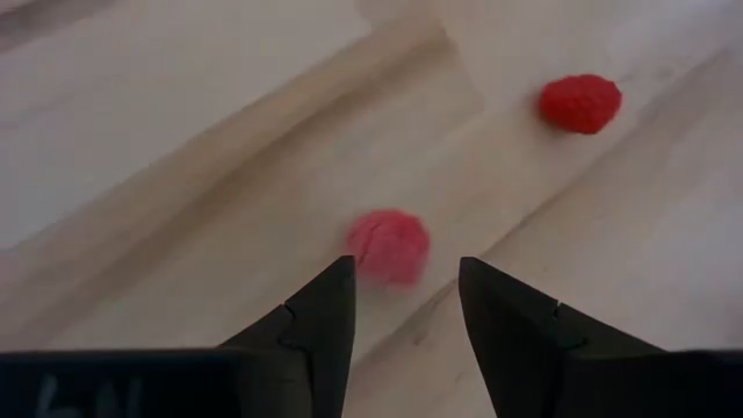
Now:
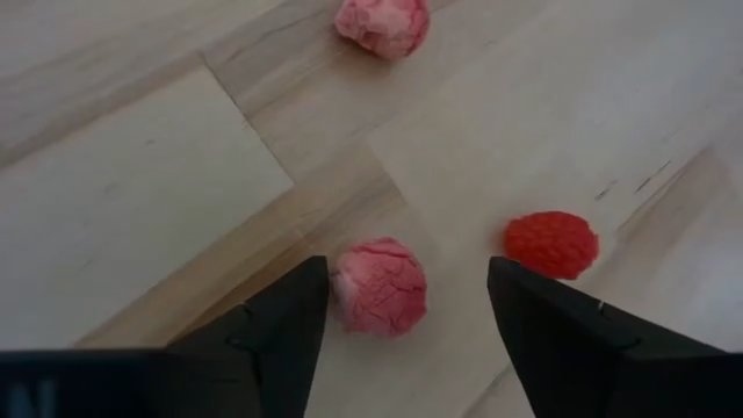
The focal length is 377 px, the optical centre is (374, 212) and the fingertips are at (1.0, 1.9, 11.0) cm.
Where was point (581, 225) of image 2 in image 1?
[608, 84]
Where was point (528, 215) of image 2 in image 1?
[563, 78]
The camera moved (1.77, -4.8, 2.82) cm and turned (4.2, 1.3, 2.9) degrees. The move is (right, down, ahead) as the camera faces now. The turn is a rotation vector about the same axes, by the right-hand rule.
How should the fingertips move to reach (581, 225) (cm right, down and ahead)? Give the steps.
Same point in image 1: (608, 84)
Lens distortion: small
Corrected for the turn = (608, 84) rotated by (-4.2, -1.3, -2.9) degrees = (585, 105)
Shift in y = 105 − 225 = -120 px
Pixels from centre = 105 − 212 = -107 px
Depth = (focal length × move down − pixels from centre × move ahead) ÷ shift = (377 × (-4.8) − (-107) × 2.82) ÷ (-120) = (-1809.6 − (-301.74)) ÷ (-120) = -1507.86 ÷ (-120) = 12.6 cm
Right of the camera = (x − centre x) × depth ÷ focal length = (581 − 374) × 12.6 ÷ 377 = 6.9 cm
Down from the camera = (y − centre y) × depth ÷ focal length = (225 − 212) × 12.6 ÷ 377 = 0.4 cm
From the fingertips = (right, down, depth) − fingertips = (6.9, 0.4, 12.6) − (1.0, 1.9, 11.0) = (5.9, -1.5, 1.6) cm
Between the fingers? no
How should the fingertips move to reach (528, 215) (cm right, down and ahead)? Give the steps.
Same point in image 1: (563, 78)
Lens distortion: small
Corrected for the turn = (563, 78) rotated by (-4.2, -1.3, -2.9) degrees = (542, 101)
Shift in y = 101 − 215 = -114 px
Pixels from centre = 101 − 212 = -111 px
Depth = (focal length × move down − pixels from centre × move ahead) ÷ shift = (377 × (-4.8) − (-111) × 2.82) ÷ (-114) = (-1809.6 − (-313.02)) ÷ (-114) = -1496.58 ÷ (-114) = 13.1 cm
Right of the camera = (x − centre x) × depth ÷ focal length = (528 − 374) × 13.1 ÷ 377 = 5.4 cm
Down from the camera = (y − centre y) × depth ÷ focal length = (215 − 212) × 13.1 ÷ 377 = 0.1 cm
From the fingertips = (right, down, depth) − fingertips = (5.4, 0.1, 13.1) − (1.0, 1.9, 11.0) = (4.4, -1.8, 2.1) cm
Between the fingers? no
